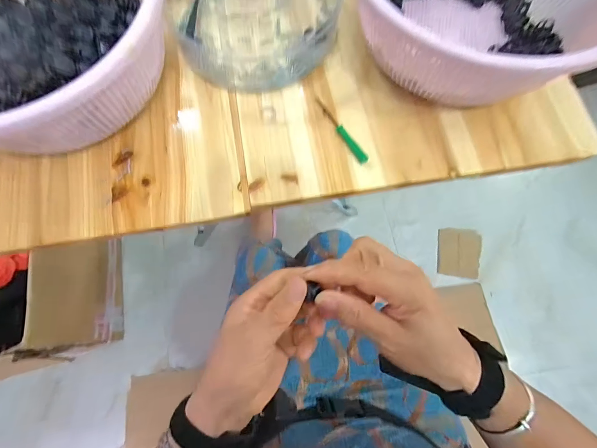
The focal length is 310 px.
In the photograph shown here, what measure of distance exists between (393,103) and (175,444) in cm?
37.8

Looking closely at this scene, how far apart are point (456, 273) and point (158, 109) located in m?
1.072

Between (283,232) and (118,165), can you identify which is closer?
(118,165)

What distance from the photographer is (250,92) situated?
35.6 centimetres

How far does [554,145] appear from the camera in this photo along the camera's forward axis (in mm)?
333

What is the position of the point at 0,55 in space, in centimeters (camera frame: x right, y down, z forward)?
(-26.8, -15.1, 27.9)

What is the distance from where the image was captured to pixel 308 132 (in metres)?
0.342

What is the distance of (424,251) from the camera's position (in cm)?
110.4

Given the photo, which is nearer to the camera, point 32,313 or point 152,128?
point 152,128

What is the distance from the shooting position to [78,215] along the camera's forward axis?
1.040ft

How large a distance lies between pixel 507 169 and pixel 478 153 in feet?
0.112

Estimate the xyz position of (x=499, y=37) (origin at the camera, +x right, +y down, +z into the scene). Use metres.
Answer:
(0.234, -0.217, 0.362)

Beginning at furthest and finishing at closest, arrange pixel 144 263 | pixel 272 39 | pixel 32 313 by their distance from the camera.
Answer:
pixel 144 263
pixel 32 313
pixel 272 39

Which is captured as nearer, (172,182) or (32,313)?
(172,182)

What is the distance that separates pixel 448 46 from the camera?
1.210 feet

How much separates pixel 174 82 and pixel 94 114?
0.111 m

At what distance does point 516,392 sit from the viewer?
24.9cm

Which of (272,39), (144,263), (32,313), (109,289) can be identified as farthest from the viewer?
(144,263)

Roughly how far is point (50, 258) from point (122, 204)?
556 millimetres

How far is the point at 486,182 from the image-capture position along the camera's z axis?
117.9 cm

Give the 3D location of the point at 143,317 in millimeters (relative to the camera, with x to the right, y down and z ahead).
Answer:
(-526, 319, 1056)

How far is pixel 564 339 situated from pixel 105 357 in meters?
1.515

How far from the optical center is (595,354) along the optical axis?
998 mm
